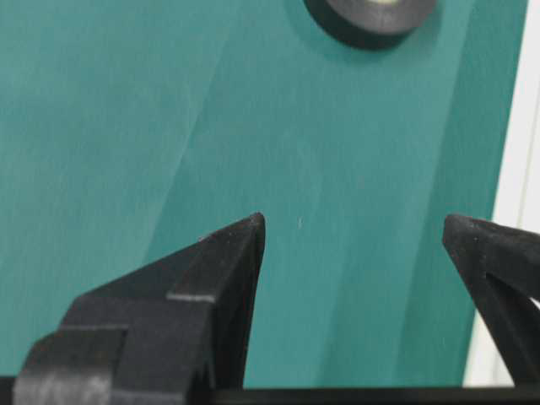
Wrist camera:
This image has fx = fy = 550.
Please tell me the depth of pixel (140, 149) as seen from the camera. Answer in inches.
That's 9.7 in.
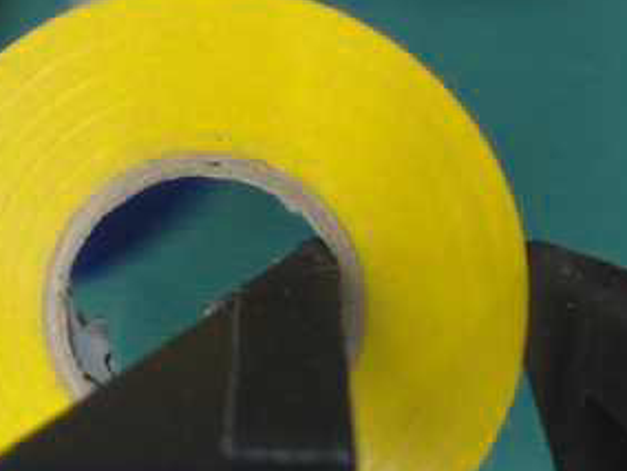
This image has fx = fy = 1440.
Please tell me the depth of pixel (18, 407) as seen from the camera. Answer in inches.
That's 6.1 in.
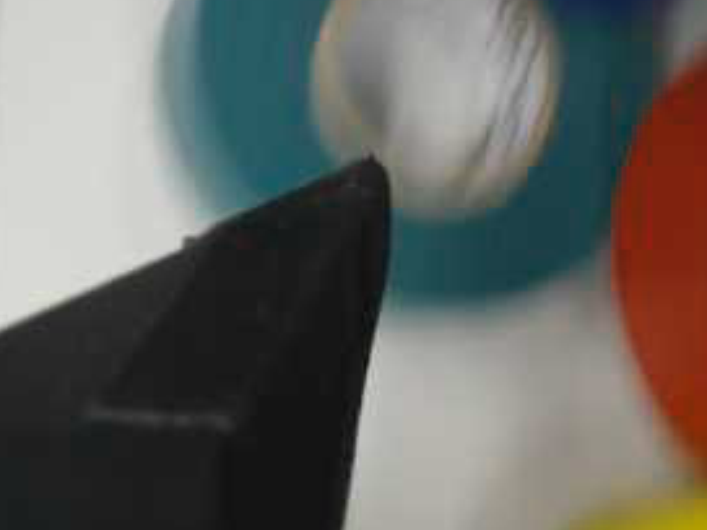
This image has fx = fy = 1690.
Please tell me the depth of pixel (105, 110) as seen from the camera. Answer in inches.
That's 9.4 in.
